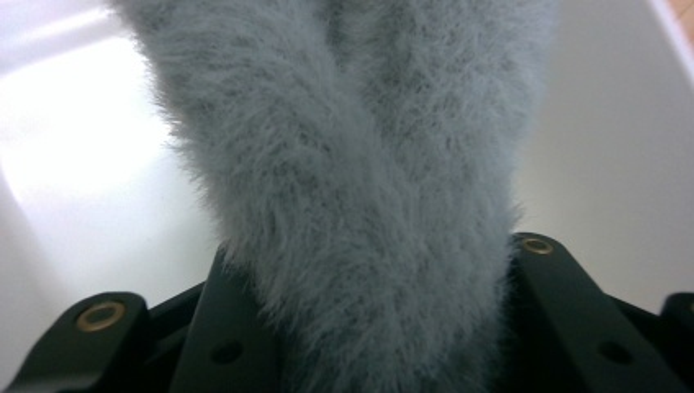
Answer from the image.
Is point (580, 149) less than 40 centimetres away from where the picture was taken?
yes

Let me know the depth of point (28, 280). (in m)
0.139 metres

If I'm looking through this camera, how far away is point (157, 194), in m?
0.154 metres

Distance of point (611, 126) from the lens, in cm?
21.8 centimetres

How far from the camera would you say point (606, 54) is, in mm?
225 millimetres

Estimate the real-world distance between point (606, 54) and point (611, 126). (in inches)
1.9 inches

